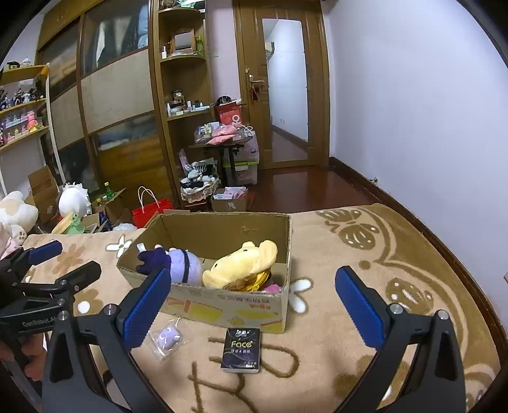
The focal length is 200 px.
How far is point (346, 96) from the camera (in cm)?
150.3
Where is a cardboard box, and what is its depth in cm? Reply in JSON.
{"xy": [212, 235], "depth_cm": 34.6}
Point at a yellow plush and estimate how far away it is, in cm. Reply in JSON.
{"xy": [238, 268], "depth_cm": 24.7}
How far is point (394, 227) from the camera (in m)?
0.412
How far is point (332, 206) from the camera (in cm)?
141.4
